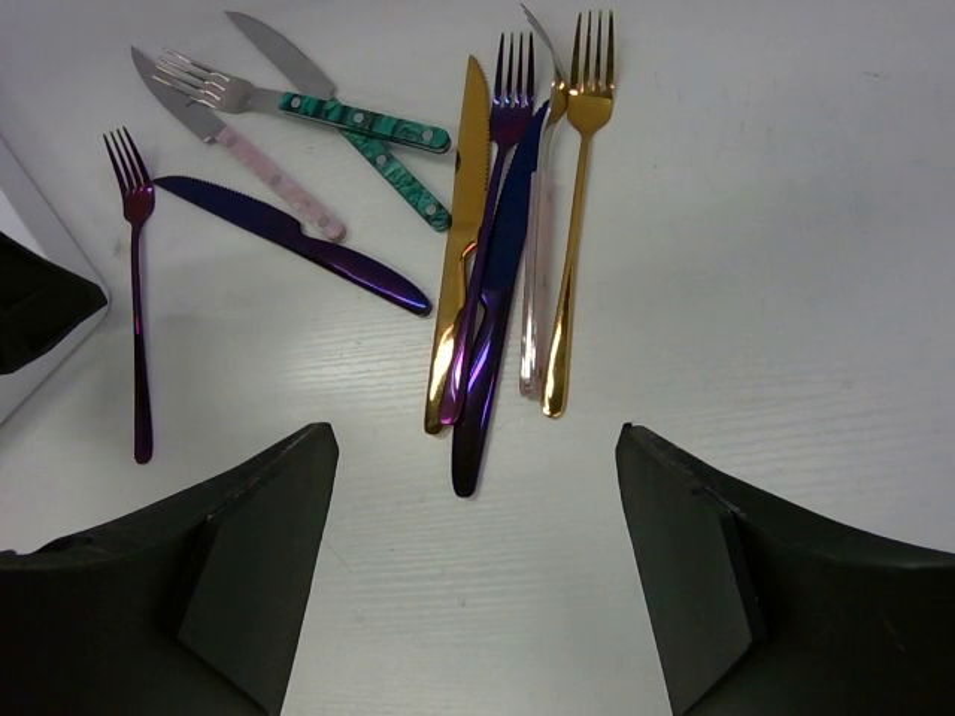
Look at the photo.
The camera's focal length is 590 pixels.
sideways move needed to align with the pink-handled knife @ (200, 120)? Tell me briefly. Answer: Just about 17.7 cm left.
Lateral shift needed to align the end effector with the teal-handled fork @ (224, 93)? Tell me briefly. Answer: Maybe 16.1 cm left.
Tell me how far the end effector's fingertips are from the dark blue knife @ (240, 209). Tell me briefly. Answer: The fingertips are 26.8 cm from the dark blue knife @ (240, 209).
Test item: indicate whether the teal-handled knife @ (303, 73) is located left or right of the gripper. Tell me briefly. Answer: My answer: left.
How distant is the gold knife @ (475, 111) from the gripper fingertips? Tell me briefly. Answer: Approximately 23.5 cm.
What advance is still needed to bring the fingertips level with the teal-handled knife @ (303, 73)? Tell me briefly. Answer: The teal-handled knife @ (303, 73) is 28.7 cm ahead.
